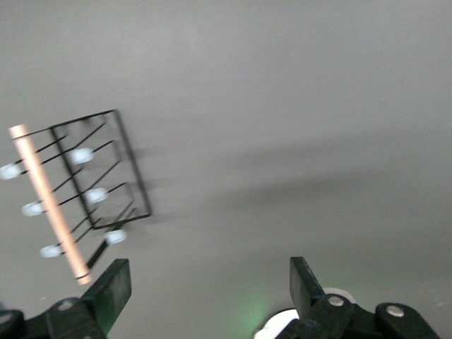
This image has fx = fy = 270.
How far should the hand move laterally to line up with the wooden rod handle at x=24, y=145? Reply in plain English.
Measured left/right from the fingertips, the wooden rod handle at x=24, y=145 sits 256 mm left.
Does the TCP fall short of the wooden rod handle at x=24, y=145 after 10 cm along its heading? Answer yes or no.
Yes
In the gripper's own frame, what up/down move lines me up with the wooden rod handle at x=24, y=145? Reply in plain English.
The up/down move of the end effector in its own frame that lines it up with the wooden rod handle at x=24, y=145 is 81 mm up.
